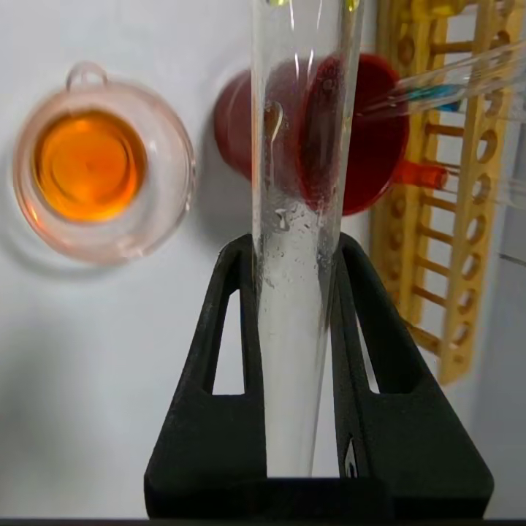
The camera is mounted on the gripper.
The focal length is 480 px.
- the container at (93,165) - width: 10.3 centimetres
- the container at (93,165) z-depth: 26.1 centimetres
- the red cup at (364,132) depth (from camera): 27.9 centimetres
- camera depth of the wooden rack at (459,218): 32.9 centimetres
